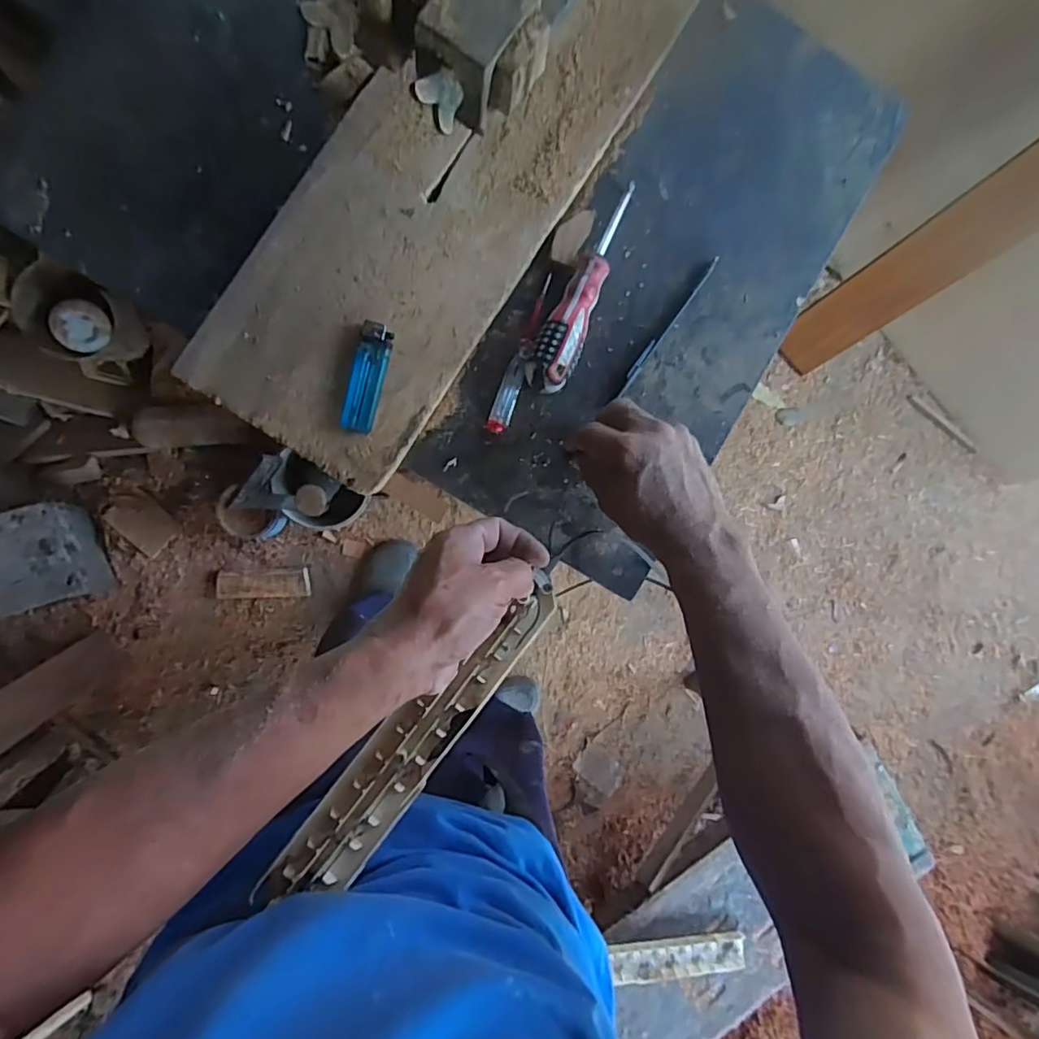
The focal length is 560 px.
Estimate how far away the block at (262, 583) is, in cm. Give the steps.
Edge pixels: (214, 587), (311, 583)
True span across the line of sight ≈ 20.8 cm
Apparent span = sqrt((311 - 214)^2 + (587 - 583)^2) = 97 px
Depth = focal length * true span / apparent span = 560 * 20.8 / 97 = 120.1 cm
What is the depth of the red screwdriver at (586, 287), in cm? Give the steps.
Edge pixels: (630, 183), (558, 392)
True span across the line of sight ≈ 17.1 cm
Apparent span = sqrt((630 - 558)^2 + (392 - 183)^2) = 221 px
Depth = focal length * true span / apparent span = 560 * 17.1 / 221 = 43.3 cm
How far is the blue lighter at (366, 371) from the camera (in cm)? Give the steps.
Edge pixels: (379, 323), (352, 432)
True span across the line of sight ≈ 8.3 cm
Apparent span = sqrt((379 - 352)^2 + (432 - 323)^2) = 112 px
Depth = focal length * true span / apparent span = 560 * 8.3 / 112 = 41.5 cm
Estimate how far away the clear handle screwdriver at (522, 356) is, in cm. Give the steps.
Edge pixels: (552, 273), (492, 434)
True span across the line of sight ≈ 13.5 cm
Apparent span = sqrt((552 - 492)^2 + (434 - 273)^2) = 172 px
Depth = focal length * true span / apparent span = 560 * 13.5 / 172 = 44.0 cm
